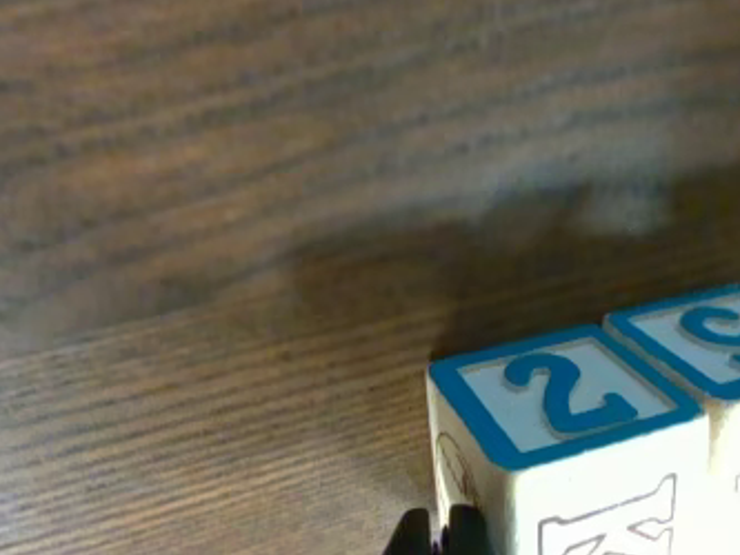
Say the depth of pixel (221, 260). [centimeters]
Approx. 9.6 centimeters.
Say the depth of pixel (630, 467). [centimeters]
Approx. 8.3 centimeters.
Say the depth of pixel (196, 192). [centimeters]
Approx. 9.3 centimeters.
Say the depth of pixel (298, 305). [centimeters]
Approx. 10.1 centimeters.
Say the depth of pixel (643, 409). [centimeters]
Approx. 8.7 centimeters.
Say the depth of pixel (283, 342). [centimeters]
Approx. 10.2 centimeters.
